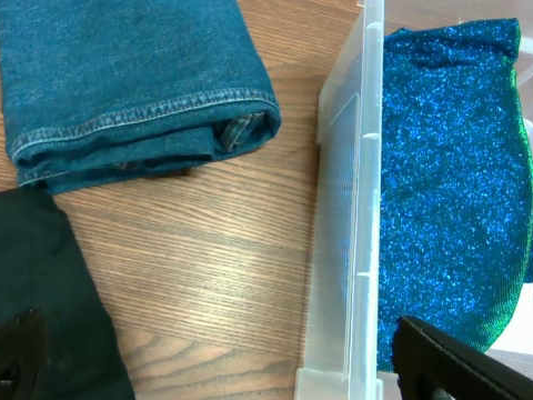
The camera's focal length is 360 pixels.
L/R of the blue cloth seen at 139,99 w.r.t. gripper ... left
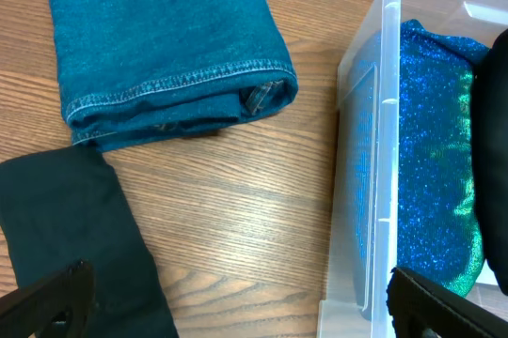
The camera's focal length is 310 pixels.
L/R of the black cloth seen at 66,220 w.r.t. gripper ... left
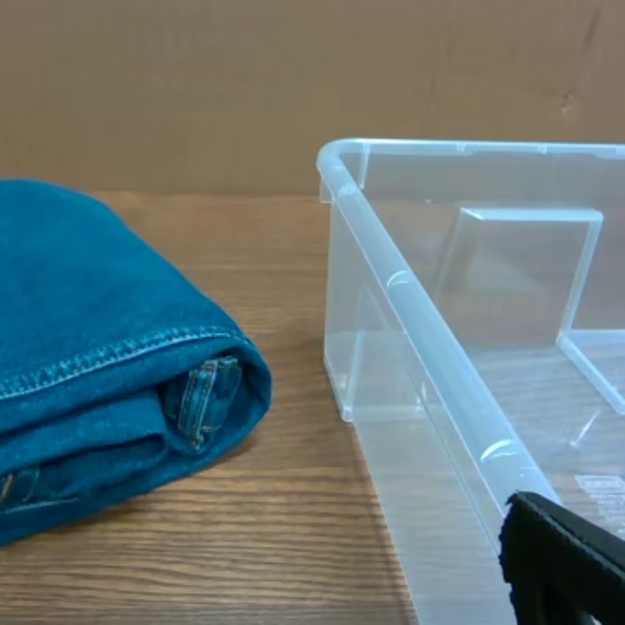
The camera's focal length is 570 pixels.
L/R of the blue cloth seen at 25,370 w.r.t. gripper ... left
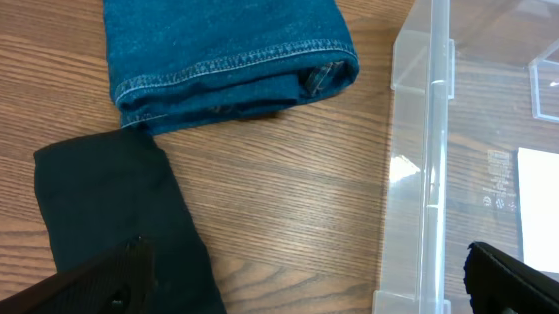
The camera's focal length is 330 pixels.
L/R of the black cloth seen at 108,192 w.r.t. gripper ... left
